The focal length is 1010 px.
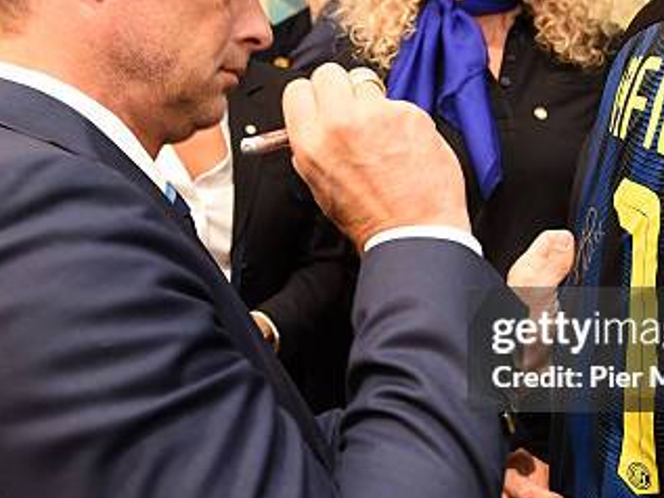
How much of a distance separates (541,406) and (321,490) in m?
0.58

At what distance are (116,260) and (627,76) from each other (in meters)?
0.63

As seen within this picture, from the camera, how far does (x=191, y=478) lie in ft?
2.16

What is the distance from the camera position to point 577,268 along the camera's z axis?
118cm

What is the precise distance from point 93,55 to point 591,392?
641mm

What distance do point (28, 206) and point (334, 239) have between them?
139cm

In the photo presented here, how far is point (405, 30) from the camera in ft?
6.55

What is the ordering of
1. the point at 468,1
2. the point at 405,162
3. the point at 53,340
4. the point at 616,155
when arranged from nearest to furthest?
1. the point at 53,340
2. the point at 405,162
3. the point at 616,155
4. the point at 468,1

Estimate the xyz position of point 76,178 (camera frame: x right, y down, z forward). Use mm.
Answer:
(-178, -49, 710)

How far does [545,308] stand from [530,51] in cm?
88

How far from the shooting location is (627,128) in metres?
1.03

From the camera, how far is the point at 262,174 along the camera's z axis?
6.65 ft

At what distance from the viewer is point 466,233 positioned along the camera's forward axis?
33.1 inches

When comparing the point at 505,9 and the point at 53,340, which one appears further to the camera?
the point at 505,9

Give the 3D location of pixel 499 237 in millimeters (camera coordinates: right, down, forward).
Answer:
(301, -21, 1812)

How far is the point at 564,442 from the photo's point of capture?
120cm

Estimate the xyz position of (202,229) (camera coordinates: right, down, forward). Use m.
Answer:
(-0.26, -0.04, 2.01)

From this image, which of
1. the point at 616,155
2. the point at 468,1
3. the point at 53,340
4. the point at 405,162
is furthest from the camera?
the point at 468,1

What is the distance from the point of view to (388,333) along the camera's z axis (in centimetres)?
77

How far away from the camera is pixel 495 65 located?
1.93 metres

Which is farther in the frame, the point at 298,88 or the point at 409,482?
the point at 298,88

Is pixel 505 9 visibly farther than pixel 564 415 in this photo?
Yes
